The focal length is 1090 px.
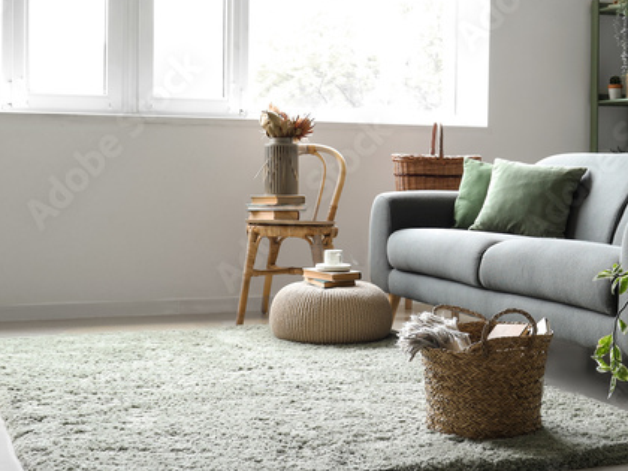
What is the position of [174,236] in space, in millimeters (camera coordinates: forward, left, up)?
(5671, 698, -5)

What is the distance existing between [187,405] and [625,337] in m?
1.29

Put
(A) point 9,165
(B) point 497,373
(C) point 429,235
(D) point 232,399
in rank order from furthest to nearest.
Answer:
(A) point 9,165, (C) point 429,235, (D) point 232,399, (B) point 497,373

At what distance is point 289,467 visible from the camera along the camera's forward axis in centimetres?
258

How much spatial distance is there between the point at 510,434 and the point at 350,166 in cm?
326

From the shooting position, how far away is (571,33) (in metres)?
6.28

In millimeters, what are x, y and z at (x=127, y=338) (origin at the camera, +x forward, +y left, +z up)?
(4653, 757, -423)

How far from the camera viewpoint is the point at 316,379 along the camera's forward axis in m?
3.67

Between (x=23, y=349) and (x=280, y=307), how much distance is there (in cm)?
100

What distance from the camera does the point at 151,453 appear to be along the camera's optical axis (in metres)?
2.73

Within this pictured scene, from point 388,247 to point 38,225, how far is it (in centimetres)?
176

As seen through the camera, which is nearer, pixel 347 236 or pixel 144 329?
pixel 144 329

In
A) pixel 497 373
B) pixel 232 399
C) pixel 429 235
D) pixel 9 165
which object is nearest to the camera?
pixel 497 373

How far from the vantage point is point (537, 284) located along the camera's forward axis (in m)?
3.54

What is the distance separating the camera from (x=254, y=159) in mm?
5781

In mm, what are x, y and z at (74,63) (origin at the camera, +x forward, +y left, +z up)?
(5643, 1191, 865)

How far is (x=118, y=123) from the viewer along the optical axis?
5.55 m

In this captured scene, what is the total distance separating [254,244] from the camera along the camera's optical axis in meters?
5.11

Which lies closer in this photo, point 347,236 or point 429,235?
point 429,235

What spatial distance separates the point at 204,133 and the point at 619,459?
345 centimetres

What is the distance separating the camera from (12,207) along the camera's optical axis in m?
5.43

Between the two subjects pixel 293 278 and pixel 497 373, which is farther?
pixel 293 278

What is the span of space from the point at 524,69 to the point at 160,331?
266 centimetres
